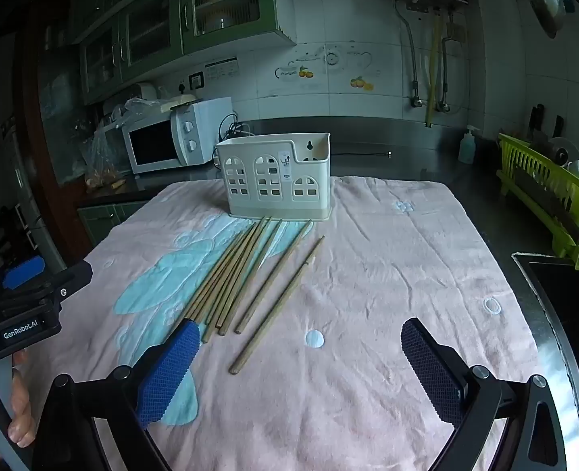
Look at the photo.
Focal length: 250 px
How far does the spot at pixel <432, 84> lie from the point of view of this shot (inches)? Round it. About 31 inches.
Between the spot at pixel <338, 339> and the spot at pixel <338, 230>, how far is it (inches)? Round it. About 8 inches.
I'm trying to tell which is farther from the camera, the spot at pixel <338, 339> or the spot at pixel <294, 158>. The spot at pixel <294, 158>.
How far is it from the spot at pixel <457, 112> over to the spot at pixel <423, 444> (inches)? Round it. About 48 inches.
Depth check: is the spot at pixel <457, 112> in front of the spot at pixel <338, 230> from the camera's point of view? No.
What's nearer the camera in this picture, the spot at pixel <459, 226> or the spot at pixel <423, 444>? The spot at pixel <423, 444>.
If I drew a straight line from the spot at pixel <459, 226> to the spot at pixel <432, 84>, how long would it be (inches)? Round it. About 32 inches.
